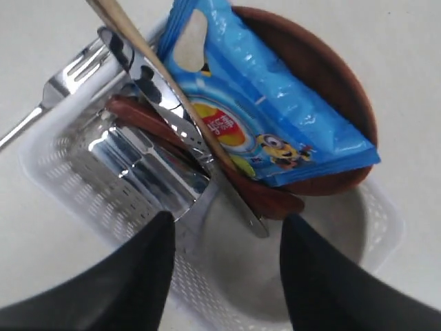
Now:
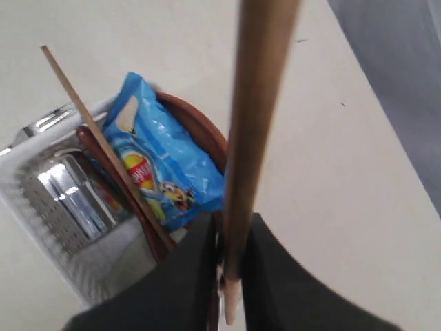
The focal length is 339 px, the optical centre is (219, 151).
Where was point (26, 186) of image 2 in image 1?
[75, 161]
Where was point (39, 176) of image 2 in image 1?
[90, 147]
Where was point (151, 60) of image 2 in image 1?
out of view
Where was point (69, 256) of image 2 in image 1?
hidden
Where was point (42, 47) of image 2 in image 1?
out of view
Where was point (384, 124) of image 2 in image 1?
out of view
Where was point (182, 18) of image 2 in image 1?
out of view
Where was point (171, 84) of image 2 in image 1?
out of view
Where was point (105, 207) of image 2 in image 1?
[176, 176]
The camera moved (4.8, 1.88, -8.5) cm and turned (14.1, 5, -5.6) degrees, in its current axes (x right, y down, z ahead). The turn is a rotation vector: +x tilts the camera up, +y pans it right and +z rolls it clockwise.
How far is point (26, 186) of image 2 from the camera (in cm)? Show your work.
Same point in image 1: (75, 161)
Lens distortion: small
Without the rotation = (75, 161) rotated by (-14.1, -5, 5.6) degrees = (28, 232)
Shift in y = 232 - 186 = 46 px
Pixels from centre = 232 - 151 = 81 px
Depth = (focal length * move down - pixels from centre * move ahead) / shift = (339 * 1.88 - 81 * (-8.5)) / 46 = (637.32 - (-688.5)) / 46 = 1325.82 / 46 = 28.8 cm
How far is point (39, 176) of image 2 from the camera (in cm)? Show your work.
Same point in image 1: (90, 147)
Lens distortion: small
Without the rotation = (90, 147) rotated by (-14.1, -5, 5.6) degrees = (48, 218)
Shift in y = 218 - 176 = 42 px
Pixels from centre = 218 - 151 = 67 px
Depth = (focal length * move down - pixels from centre * move ahead) / shift = (339 * 1.88 - 67 * (-8.5)) / 42 = (637.32 - (-569.5)) / 42 = 1206.82 / 42 = 28.7 cm
